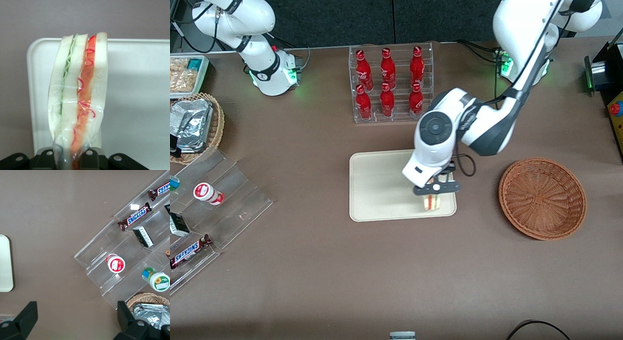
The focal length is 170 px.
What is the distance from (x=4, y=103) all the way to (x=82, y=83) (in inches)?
9.53

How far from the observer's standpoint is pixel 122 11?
0.907ft

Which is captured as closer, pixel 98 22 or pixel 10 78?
pixel 98 22

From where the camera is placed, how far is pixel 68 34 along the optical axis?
0.29 m

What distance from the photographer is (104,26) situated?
28.4 centimetres

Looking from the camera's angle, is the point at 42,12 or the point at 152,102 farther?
the point at 152,102

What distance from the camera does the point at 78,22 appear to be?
0.28 m

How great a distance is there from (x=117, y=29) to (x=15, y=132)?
0.904 feet

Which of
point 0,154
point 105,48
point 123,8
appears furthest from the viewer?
point 0,154

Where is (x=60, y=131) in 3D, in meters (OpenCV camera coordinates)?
(-0.018, 0.034, 0.123)

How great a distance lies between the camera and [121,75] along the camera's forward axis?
0.982ft

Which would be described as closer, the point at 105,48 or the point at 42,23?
the point at 105,48

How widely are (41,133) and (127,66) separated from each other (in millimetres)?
210

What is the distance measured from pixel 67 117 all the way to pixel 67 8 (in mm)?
215

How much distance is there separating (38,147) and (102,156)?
0.26m

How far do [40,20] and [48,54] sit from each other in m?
0.06

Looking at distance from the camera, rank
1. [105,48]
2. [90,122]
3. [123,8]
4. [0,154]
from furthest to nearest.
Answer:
[0,154], [123,8], [105,48], [90,122]

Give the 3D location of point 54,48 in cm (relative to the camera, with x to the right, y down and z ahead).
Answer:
(-5.3, -6.3, 29.5)

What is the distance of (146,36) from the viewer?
11.14 inches

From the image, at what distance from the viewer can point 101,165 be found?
11.0 cm

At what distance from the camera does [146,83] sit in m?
0.30

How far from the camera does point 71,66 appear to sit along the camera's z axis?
0.504 feet

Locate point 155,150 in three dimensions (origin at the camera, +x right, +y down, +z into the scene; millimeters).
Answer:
(139, 129, 330)
